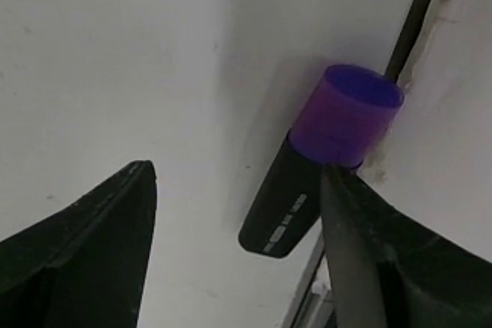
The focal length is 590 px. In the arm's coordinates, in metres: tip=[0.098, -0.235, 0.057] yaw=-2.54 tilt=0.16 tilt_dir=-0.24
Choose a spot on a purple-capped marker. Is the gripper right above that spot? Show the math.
Purple-capped marker: pixel (347, 115)
Going straight down, the gripper lands at: (254, 53)
Gap right in the image ≈ 0.030 m
Gap up in the image ≈ -0.008 m
Image right, in the arm's axes = (cos(yaw), sin(yaw)) = (cos(-2.54), sin(-2.54)) = (-0.824, -0.566)
Image up, in the arm's axes = (-sin(yaw), cos(yaw)) = (0.566, -0.824)
Move = gap right · image right + gap up · image up = 0.030 · (-0.824, -0.566) + (-0.008) · (0.566, -0.824) = (-0.029, -0.010) m
Goal = tip + move = (0.098, -0.235) + (-0.029, -0.010) = (0.069, -0.245) m
Length of the move = √((-0.029)² + (-0.010)²) = 0.031 m
Lined up (within 0.02 m)? 0.031 ≥ 0.02, so no
